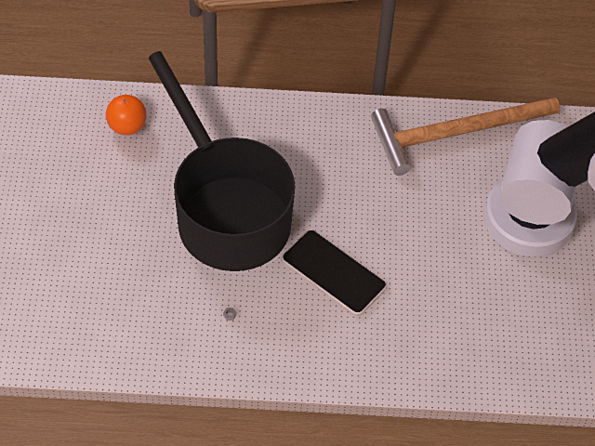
The overall length of the phone works out to 0.5 feet.
distance from the phone at pixel 334,272 to the hammer at pixel 451,128 is roughly 1.0 feet
From where the picture was taken, the phone is about 6.8 feet away.
